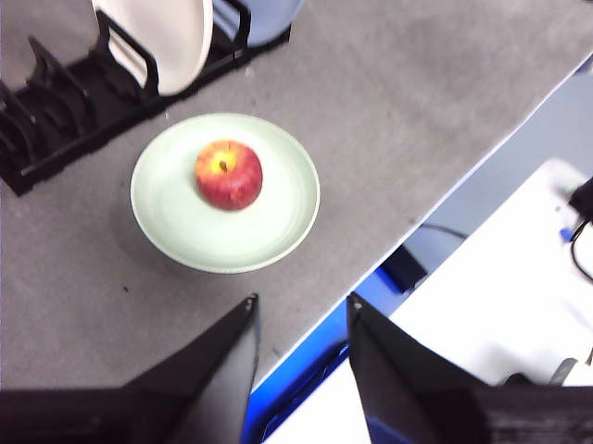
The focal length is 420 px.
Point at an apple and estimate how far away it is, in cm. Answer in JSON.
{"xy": [229, 179], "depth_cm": 42.1}
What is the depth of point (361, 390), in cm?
11.5
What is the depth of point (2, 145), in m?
0.448
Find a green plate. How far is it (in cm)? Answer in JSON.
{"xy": [207, 238], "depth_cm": 44.7}
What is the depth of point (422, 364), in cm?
8.6
